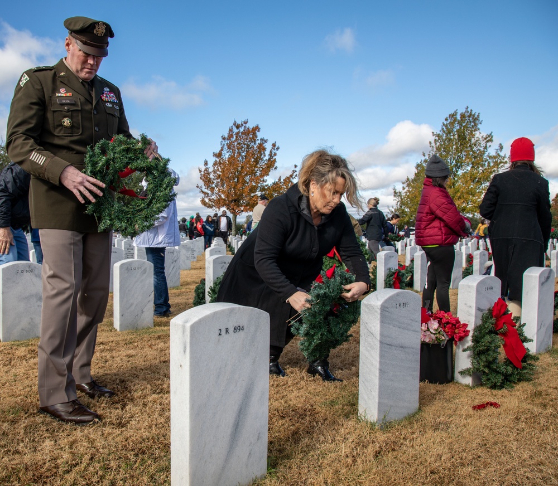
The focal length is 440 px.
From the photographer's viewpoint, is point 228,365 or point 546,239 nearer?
point 228,365

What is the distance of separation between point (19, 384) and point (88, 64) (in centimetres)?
255

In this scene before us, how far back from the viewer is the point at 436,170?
5.24m

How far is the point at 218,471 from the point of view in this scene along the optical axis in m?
2.16

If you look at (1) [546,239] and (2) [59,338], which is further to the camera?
(1) [546,239]

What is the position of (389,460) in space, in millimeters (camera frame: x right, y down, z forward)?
(637, 1260, 2537)

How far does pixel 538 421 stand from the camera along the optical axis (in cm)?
308

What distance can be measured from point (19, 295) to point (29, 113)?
3.11 meters

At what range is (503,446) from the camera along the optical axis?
2.72 metres

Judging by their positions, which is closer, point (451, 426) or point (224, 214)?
point (451, 426)

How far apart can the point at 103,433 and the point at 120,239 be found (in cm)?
1177

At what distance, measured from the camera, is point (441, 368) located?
12.9 ft

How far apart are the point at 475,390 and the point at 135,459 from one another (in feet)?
9.22

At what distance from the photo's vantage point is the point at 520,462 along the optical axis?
254cm

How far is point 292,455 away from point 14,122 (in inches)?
106

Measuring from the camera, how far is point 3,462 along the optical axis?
2.39 meters

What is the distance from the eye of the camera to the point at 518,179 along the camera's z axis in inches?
194

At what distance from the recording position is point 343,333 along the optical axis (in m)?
3.39

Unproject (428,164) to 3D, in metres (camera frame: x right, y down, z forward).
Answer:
(1.80, -0.94, 5.27)

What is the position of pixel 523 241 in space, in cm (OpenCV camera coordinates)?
(276, -2, 495)

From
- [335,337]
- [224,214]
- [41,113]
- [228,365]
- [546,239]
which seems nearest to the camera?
[228,365]

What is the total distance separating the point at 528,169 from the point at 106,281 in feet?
15.1

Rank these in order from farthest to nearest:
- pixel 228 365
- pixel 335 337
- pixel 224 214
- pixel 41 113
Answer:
pixel 224 214 → pixel 335 337 → pixel 41 113 → pixel 228 365
